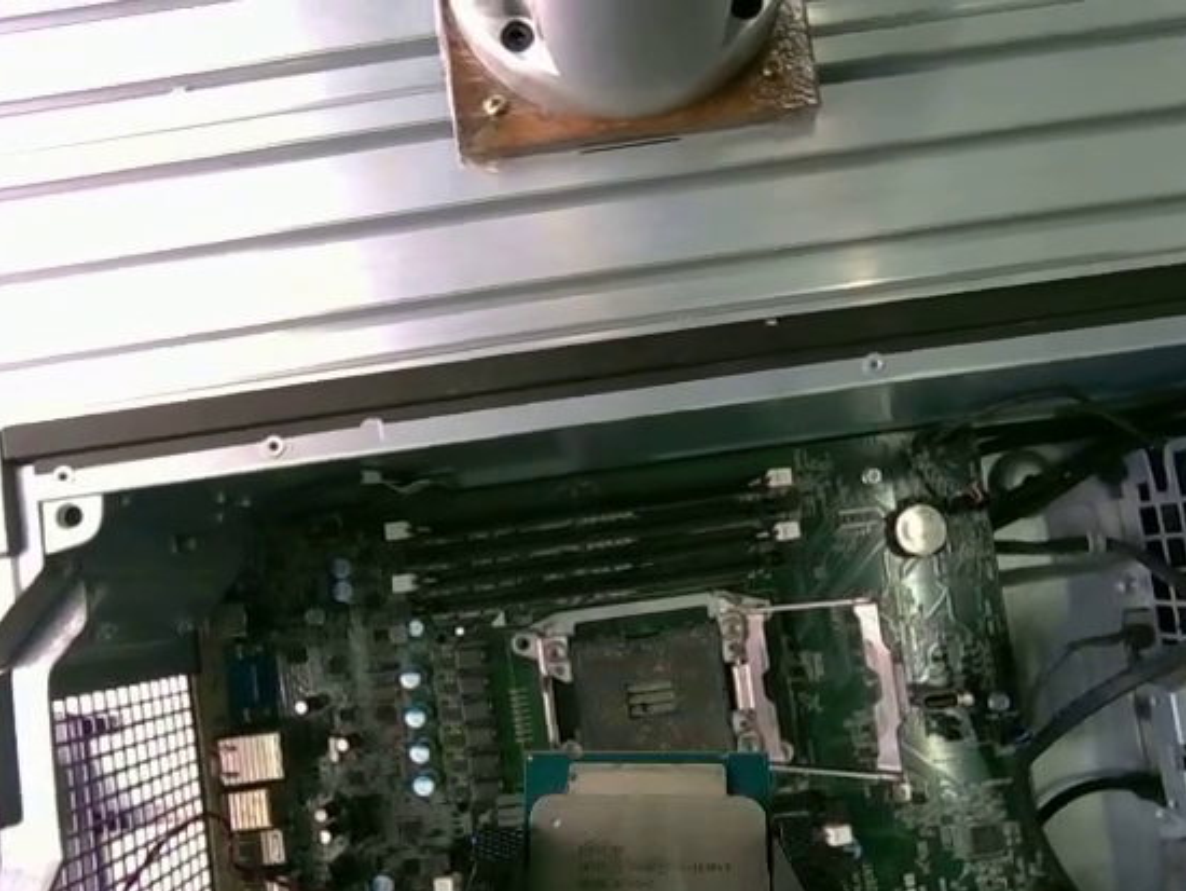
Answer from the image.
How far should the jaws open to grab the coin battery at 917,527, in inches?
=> 0.9
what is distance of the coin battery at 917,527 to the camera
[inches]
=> 13.1
